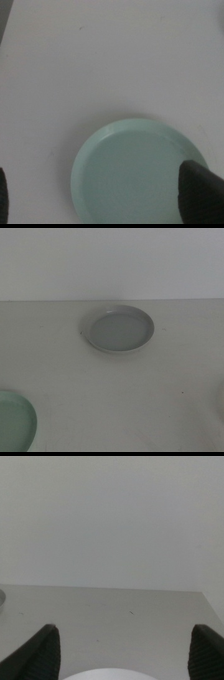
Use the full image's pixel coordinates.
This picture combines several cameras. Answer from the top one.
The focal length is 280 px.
to reach the mint green bowl @ x=136, y=171 do the jaws go right?
A) No
B) Yes
B) Yes
How far is the mint green bowl @ x=136, y=171 in front of your fingers, counting only the gripper's forward direction?
A) 47.7 centimeters
B) 22.4 centimeters
C) 10.5 centimeters
D) 4.9 centimeters
B) 22.4 centimeters
